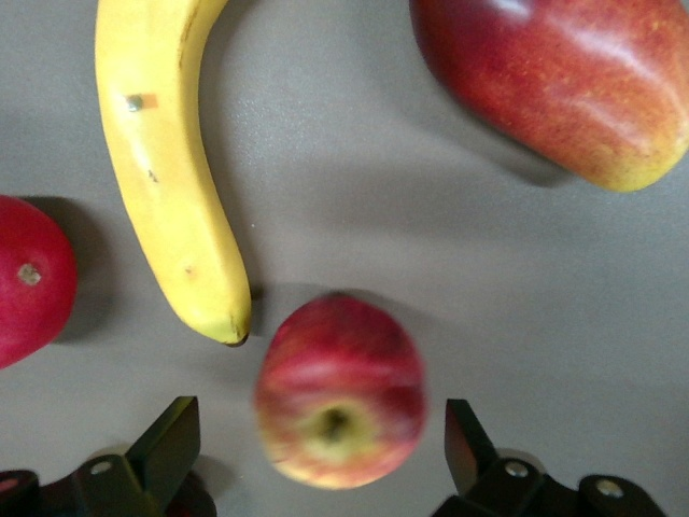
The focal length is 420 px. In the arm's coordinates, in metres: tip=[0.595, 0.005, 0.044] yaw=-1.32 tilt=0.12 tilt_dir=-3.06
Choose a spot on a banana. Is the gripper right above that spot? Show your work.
Banana: pixel (149, 40)
Going straight down, the gripper lands at: (321, 420)
Offset right in the image ≈ -0.057 m
Offset up in the image ≈ 0.143 m
Image right, in the arm's axes = (cos(yaw), sin(yaw)) = (cos(-1.32), sin(-1.32)) = (0.248, -0.969)
Image up, in the arm's axes = (-sin(yaw), cos(yaw)) = (0.969, 0.248)
Move = offset right × image right + offset up × image up = -0.057 × (0.248, -0.969) + 0.143 × (0.969, 0.248) = (0.124, 0.091) m
Goal = tip + move = (0.595, 0.005) + (0.124, 0.091) = (0.719, 0.096) m
Distance to move = √(0.124² + 0.091²) = 0.154 m
Lined up (within 0.02 m)? 0.154 ≥ 0.02, so no
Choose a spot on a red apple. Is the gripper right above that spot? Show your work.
Red apple: pixel (37, 255)
Going straight down, the gripper lands at: (321, 420)
Offset right in the image ≈ -0.110 m
Offset up in the image ≈ 0.066 m
Image right, in the arm's axes = (cos(yaw), sin(yaw)) = (cos(-1.32), sin(-1.32)) = (0.248, -0.969)
Image up, in the arm's axes = (-sin(yaw), cos(yaw)) = (0.969, 0.248)
Move = offset right × image right + offset up × image up = -0.110 × (0.248, -0.969) + 0.066 × (0.969, 0.248) = (0.037, 0.123) m
Goal = tip + move = (0.595, 0.005) + (0.037, 0.123) = (0.632, 0.128) m
Distance to move = √(0.037² + 0.123²) = 0.128 m
Lined up (within 0.02 m)? 0.128 ≥ 0.02, so no
